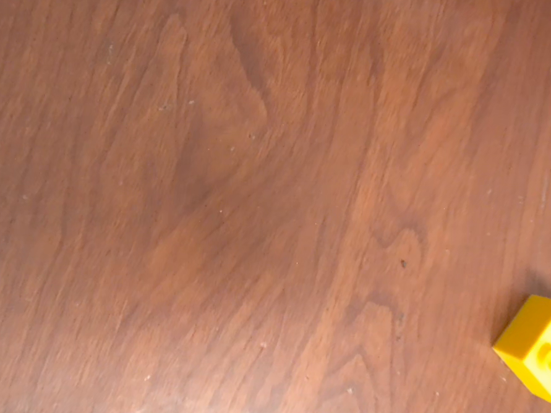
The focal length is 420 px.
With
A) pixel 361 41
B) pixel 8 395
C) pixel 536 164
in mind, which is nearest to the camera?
pixel 8 395

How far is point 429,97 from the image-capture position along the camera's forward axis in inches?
7.19

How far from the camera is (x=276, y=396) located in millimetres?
171

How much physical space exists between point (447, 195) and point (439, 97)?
41mm

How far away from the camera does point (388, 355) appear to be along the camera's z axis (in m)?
0.181

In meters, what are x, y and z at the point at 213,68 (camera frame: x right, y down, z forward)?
(-0.024, -0.050, 0.163)

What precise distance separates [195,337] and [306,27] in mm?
125

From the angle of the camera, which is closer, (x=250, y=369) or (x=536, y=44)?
(x=250, y=369)

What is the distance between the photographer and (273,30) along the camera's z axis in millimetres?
167

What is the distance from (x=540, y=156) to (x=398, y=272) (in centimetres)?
9.0

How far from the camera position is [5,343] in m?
0.150

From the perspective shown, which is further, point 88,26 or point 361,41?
point 361,41

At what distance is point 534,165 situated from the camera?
195 mm

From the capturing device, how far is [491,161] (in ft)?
0.625

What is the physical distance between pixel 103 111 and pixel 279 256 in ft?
0.278

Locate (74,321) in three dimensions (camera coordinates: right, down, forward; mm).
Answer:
(-73, 39, 155)

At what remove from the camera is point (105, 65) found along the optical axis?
155mm

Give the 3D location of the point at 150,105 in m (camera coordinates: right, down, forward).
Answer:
(-0.047, -0.036, 0.158)

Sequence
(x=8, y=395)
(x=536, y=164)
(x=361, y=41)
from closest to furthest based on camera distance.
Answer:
(x=8, y=395) → (x=361, y=41) → (x=536, y=164)

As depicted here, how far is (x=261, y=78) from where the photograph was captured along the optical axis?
16.7 centimetres

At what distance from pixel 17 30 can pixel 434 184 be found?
0.570 ft

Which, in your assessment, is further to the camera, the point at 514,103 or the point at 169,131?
the point at 514,103

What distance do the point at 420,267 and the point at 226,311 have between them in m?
0.087
